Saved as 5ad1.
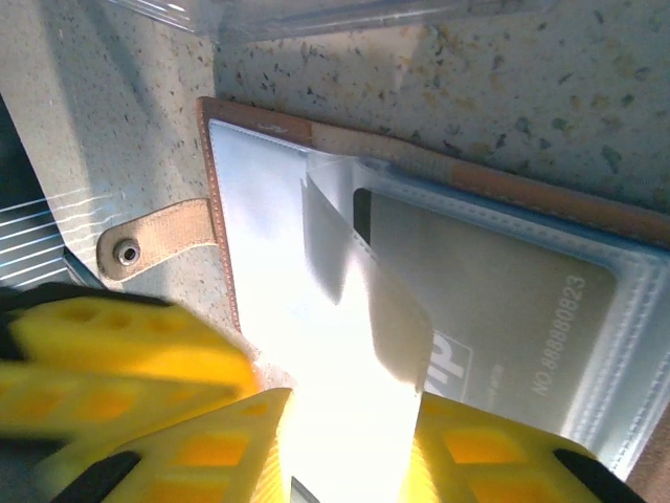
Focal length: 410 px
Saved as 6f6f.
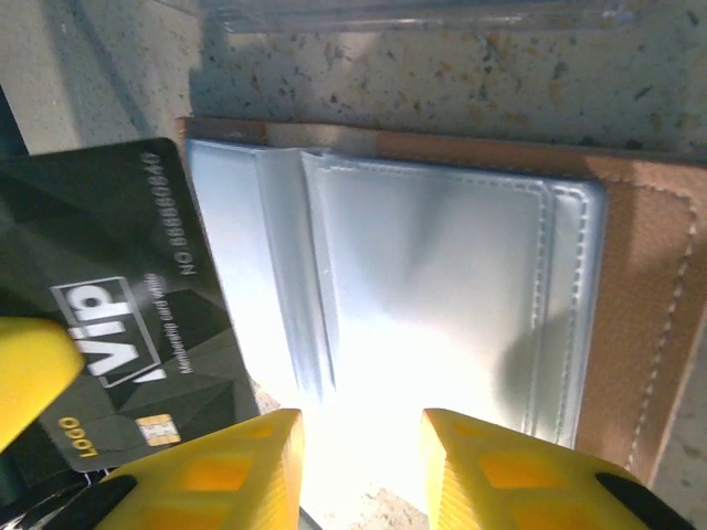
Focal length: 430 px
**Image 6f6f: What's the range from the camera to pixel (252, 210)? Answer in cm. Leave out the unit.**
12.6

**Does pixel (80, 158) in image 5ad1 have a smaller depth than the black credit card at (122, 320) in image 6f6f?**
nope

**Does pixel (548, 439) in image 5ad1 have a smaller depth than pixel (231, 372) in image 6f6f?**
yep

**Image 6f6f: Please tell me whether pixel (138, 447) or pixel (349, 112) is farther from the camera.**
pixel (138, 447)

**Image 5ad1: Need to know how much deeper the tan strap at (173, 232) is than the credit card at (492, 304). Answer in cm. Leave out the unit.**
7.6

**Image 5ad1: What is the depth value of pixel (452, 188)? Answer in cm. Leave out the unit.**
8.5

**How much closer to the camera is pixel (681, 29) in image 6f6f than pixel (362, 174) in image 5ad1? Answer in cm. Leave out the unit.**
4.6

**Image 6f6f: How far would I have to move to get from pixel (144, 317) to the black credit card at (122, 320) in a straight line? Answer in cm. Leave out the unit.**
0.5

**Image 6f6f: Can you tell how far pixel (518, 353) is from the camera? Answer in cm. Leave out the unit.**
7.5

